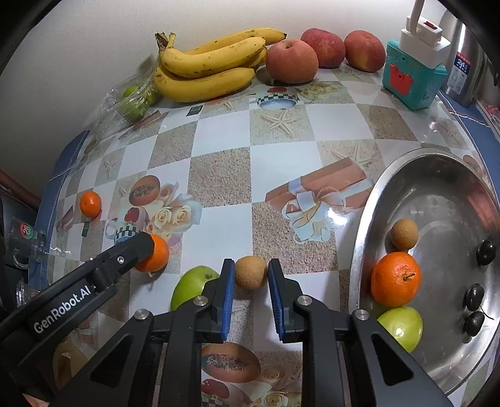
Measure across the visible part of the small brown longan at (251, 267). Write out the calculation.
True span ≈ 2.4 cm
Endpoints: (251, 255), (251, 290)
Span in the image = 290 - 255 = 35 px
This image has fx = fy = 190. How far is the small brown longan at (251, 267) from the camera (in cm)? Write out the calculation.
Depth = focal length × true span / span in the image = 190 × 2.4 / 35 = 13.0 cm
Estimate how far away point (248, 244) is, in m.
0.154
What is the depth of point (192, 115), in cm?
22.8
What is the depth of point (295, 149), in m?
0.173
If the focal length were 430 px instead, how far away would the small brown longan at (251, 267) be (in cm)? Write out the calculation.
Depth = focal length × true span / span in the image = 430 × 2.4 / 35 = 29.5 cm
